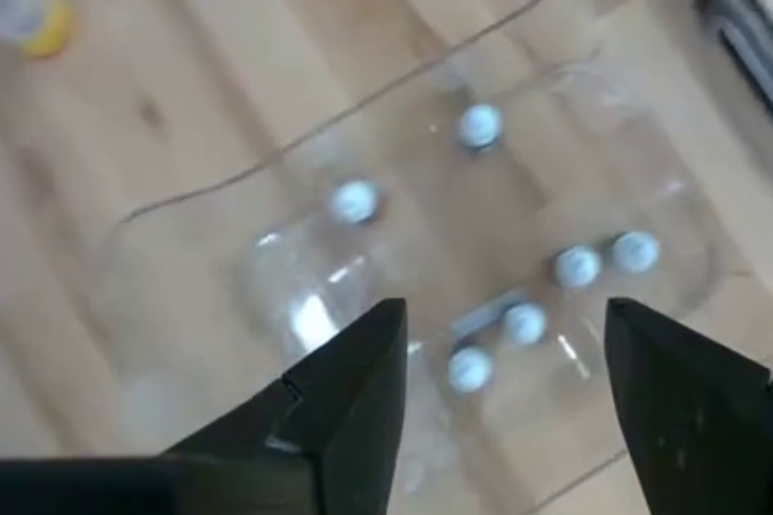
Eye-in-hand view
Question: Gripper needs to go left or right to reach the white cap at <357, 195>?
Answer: left

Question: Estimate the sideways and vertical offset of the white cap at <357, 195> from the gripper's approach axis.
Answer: left 2.3 inches, then down 1.2 inches

